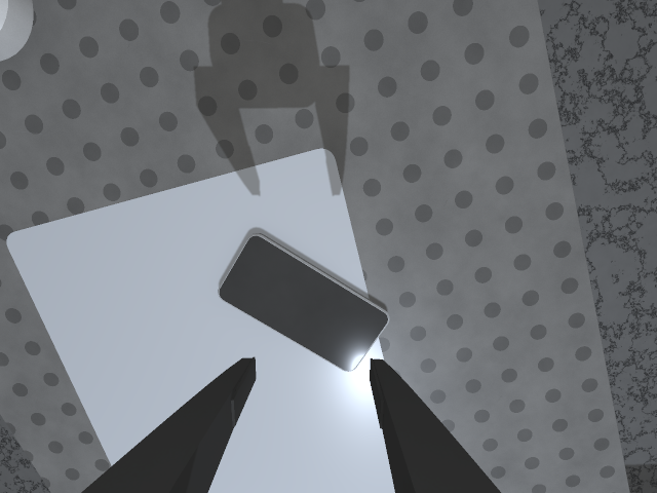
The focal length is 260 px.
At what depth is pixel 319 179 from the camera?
0.24m

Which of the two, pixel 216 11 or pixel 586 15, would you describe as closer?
pixel 216 11

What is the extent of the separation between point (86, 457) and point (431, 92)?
529mm

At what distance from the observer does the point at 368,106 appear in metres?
0.23

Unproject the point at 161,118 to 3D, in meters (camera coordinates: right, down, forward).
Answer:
(-0.149, -0.115, 0.233)

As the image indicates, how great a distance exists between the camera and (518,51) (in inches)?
8.71

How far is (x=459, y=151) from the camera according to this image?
23.6 cm

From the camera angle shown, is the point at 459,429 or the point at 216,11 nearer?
the point at 216,11

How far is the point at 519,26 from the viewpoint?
218 mm

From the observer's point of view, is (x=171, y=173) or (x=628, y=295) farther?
(x=628, y=295)

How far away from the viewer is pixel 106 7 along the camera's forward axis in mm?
218

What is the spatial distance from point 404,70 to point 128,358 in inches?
15.36

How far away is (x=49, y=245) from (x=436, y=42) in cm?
40.4

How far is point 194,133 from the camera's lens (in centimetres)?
23.5

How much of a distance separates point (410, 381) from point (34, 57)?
46.2 centimetres

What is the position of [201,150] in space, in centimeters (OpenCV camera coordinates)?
(-11.6, -8.8, 23.8)

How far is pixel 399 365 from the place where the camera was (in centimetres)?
27.3
